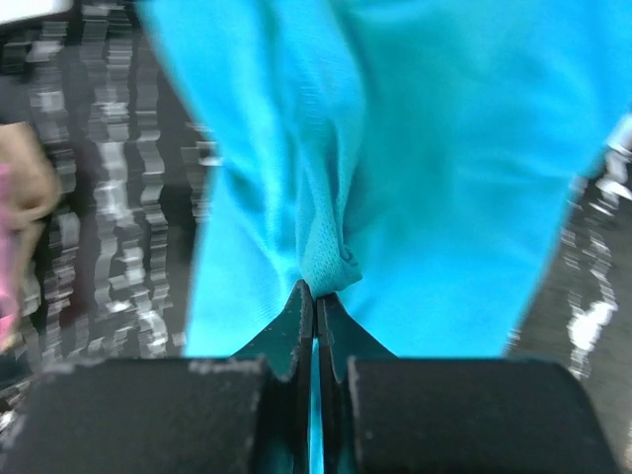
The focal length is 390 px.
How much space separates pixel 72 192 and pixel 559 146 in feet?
1.11

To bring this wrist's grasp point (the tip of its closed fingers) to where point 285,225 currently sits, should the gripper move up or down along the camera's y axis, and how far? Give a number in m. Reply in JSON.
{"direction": "up", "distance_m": 0.027}

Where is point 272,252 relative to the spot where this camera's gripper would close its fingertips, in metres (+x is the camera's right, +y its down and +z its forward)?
(-0.024, -0.014, 0.057)

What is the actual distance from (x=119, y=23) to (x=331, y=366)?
0.30 m

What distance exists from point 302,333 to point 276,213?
11.7 cm

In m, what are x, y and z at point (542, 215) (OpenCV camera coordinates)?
(0.112, -0.013, 0.193)

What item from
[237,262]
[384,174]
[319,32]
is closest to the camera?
[319,32]

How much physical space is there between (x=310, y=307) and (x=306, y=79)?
122mm

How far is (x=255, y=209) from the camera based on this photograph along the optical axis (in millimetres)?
218

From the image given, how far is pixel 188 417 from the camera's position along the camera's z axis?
0.03m

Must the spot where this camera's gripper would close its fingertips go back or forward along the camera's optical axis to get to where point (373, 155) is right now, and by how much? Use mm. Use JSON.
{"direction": "forward", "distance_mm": 50}

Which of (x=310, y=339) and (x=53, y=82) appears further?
(x=53, y=82)

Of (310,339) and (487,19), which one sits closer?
(310,339)

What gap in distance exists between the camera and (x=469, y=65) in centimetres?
18.5

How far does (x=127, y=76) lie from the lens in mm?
272

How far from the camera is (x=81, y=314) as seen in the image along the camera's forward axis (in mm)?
328

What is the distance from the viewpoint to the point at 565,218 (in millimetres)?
193

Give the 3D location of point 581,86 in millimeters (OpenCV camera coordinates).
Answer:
(123, -73, 180)

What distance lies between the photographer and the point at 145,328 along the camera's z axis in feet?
1.00

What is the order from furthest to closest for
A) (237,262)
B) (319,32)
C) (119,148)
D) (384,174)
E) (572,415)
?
(119,148) → (237,262) → (384,174) → (319,32) → (572,415)

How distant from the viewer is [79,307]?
0.33m

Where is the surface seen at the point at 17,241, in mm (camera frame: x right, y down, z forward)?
(-250, 0, 316)

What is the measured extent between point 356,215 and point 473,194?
61 millimetres

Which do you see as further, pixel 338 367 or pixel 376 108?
pixel 376 108

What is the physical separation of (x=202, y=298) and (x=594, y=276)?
0.22 meters

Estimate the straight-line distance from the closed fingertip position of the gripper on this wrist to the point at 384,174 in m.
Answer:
0.08

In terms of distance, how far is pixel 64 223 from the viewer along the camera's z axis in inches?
12.50
